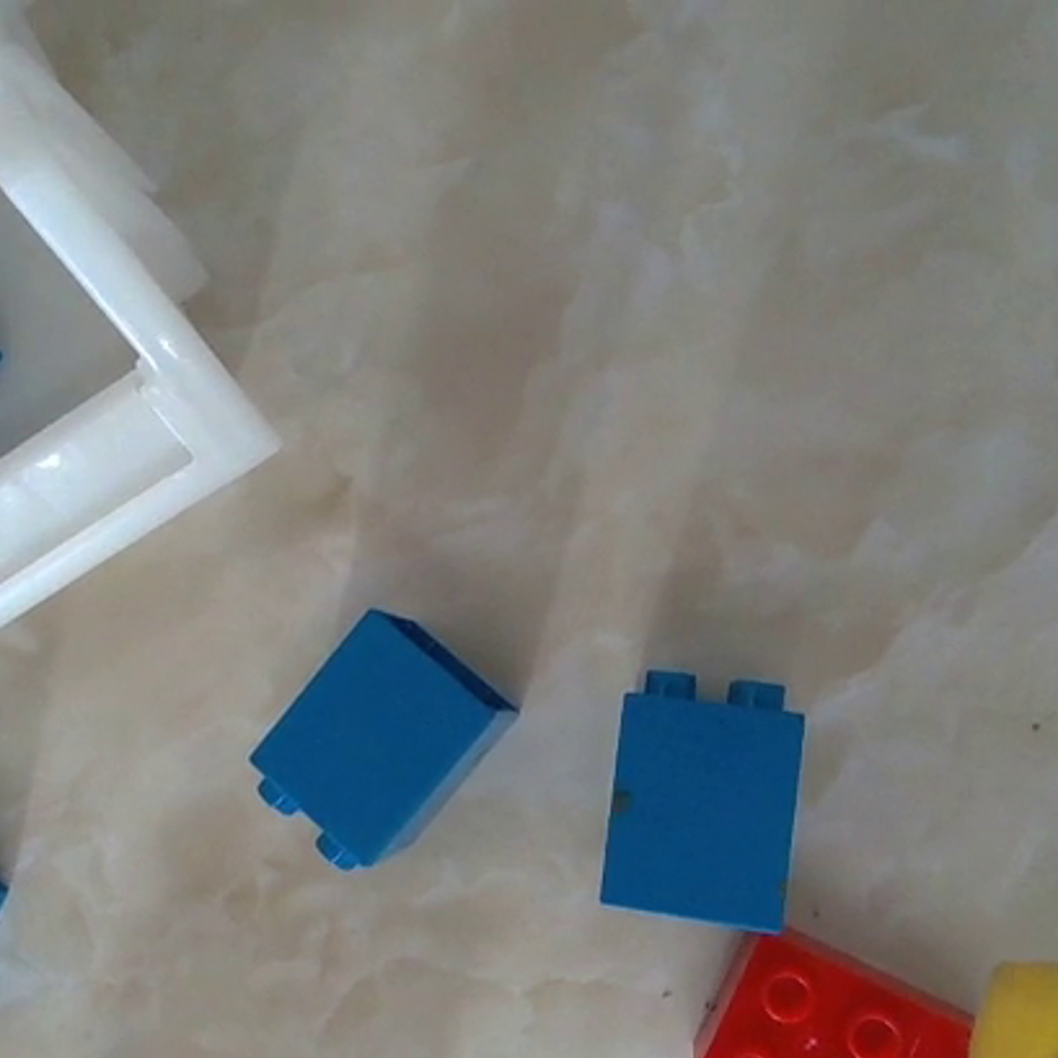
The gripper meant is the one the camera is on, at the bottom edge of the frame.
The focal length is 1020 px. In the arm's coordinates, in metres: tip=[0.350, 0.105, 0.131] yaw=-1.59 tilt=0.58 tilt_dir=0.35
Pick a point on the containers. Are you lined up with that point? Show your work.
Containers: pixel (133, 430)
Going straight down, the gripper lands at: (590, 872)
Offset right in the image: about -0.086 m
Offset up in the image: about 0.082 m
Image right, in the arm's axes = (cos(yaw), sin(yaw)) = (cos(-1.59), sin(-1.59)) = (-0.019, -1.000)
Image up, in the arm's axes = (-sin(yaw), cos(yaw)) = (1.000, -0.019)
Move = offset right * image right + offset up * image up = -0.086 * (-0.019, -1.000) + 0.082 * (1.000, -0.019) = (0.084, 0.084) m
Goal = tip + move = (0.350, 0.105) + (0.084, 0.084) = (0.434, 0.189) m
Length of the move = sqrt(0.084^2 + 0.084^2) = 0.119 m
Lined up (within 0.02 m)? 0.119 >= 0.02, so no
